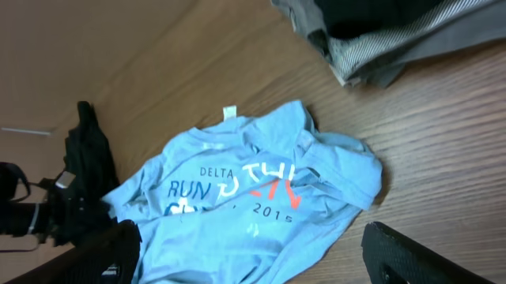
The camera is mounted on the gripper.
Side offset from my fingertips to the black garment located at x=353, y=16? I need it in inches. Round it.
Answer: 3in to the right or so.
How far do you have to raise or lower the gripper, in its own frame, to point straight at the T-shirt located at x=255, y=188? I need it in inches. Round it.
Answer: It's 6in down in the gripper's frame.
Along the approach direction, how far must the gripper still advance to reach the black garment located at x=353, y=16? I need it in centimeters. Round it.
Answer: I'd say 16cm.
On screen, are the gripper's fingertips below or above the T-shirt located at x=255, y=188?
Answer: The gripper's fingertips appear below the T-shirt located at x=255, y=188 in the shot.
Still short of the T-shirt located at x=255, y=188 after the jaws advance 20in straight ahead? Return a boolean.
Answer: False
